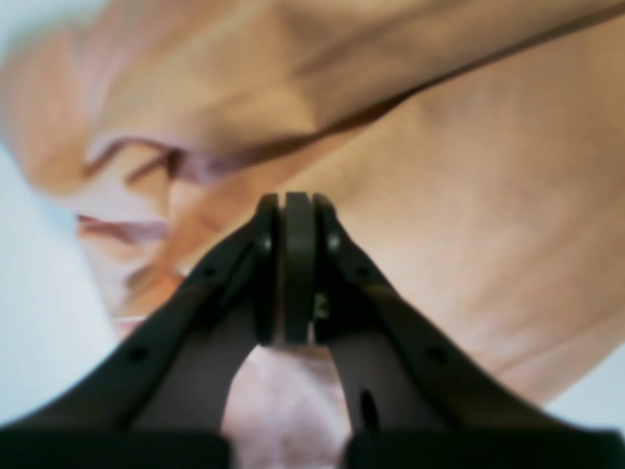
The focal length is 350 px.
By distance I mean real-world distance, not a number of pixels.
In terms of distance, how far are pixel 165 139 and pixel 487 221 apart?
119 millimetres

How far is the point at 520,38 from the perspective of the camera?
0.390ft

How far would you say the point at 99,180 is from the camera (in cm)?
13.2

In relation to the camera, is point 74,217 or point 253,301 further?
point 74,217

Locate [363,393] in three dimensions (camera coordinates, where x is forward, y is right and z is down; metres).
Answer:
(0.083, 0.012, 0.037)

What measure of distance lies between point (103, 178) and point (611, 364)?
18.9 centimetres

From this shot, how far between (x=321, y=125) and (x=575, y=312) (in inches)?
4.20

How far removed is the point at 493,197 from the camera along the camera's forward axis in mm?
123

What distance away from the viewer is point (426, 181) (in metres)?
0.126

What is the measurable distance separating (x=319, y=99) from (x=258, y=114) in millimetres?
23

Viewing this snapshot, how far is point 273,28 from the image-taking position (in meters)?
0.122

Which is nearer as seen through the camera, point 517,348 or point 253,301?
point 253,301

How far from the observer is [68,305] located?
0.149m

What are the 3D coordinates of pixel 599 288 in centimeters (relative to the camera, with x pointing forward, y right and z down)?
(11.9, 9.3, 1.8)

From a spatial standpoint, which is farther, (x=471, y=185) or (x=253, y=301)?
(x=471, y=185)

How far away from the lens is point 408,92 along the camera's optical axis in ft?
0.426

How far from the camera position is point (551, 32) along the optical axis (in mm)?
118

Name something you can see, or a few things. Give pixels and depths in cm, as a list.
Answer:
- fabric [519, 195]: 12.3 cm
